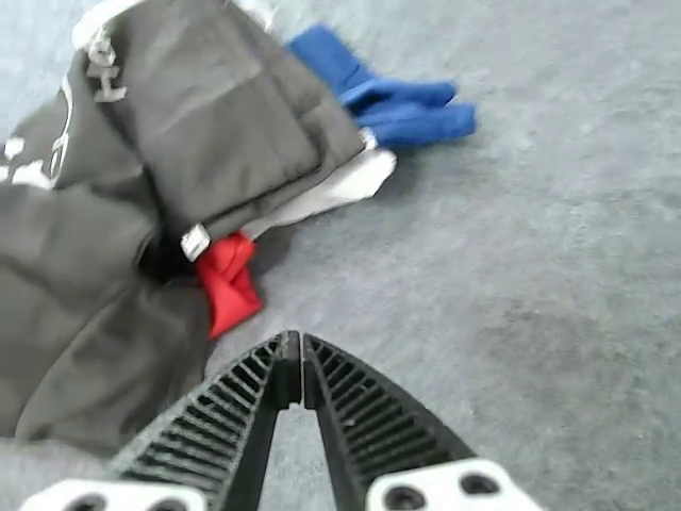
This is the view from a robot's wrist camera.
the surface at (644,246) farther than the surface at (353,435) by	6.6 in.
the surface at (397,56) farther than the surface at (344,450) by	9.1 in.
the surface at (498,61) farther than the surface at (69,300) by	3.5 in.
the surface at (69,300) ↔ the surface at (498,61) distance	10.9 in.
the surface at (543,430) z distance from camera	9.3 in.
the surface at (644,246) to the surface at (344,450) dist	9.4 in.
